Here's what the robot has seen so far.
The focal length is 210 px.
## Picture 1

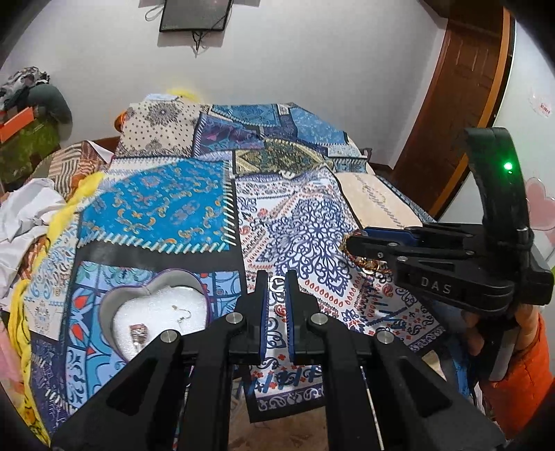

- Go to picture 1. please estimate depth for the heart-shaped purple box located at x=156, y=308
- About 5.9 inches
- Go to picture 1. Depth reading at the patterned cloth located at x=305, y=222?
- About 9.3 inches
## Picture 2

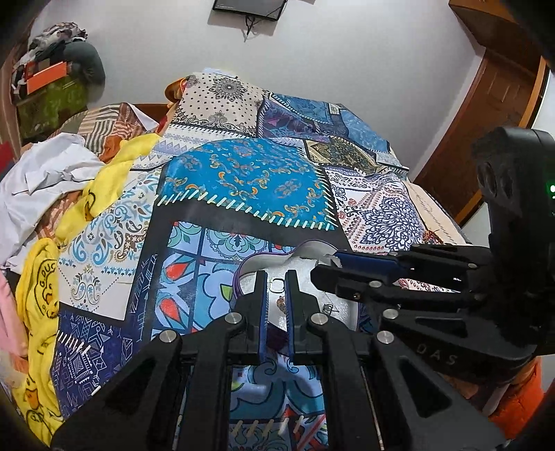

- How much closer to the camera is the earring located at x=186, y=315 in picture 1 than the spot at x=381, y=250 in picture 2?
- 2.6 inches
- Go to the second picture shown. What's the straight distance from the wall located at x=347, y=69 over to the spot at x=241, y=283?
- About 63.8 inches
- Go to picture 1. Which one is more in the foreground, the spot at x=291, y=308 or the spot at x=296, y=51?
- The spot at x=291, y=308
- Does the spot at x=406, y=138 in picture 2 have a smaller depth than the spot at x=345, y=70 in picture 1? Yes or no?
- No
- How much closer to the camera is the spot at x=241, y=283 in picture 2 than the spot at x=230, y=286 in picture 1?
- 2.3 inches
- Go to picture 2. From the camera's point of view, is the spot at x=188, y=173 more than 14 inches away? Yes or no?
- No
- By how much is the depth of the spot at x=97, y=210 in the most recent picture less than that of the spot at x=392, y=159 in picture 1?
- 71.6 inches
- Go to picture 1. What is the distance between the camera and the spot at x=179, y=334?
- About 2.6 inches
